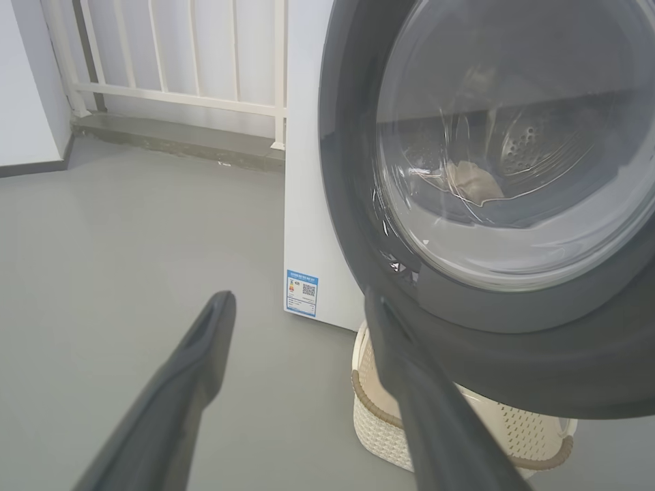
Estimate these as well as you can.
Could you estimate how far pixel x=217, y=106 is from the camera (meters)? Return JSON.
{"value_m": 1.381}
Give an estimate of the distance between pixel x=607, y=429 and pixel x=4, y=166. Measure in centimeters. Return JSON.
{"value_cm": 187.4}
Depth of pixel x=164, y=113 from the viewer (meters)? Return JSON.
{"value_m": 1.530}
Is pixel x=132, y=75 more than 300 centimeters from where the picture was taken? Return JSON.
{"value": false}
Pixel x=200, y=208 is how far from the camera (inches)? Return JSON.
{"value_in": 43.3}
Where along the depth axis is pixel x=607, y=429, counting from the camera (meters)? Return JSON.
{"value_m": 0.605}
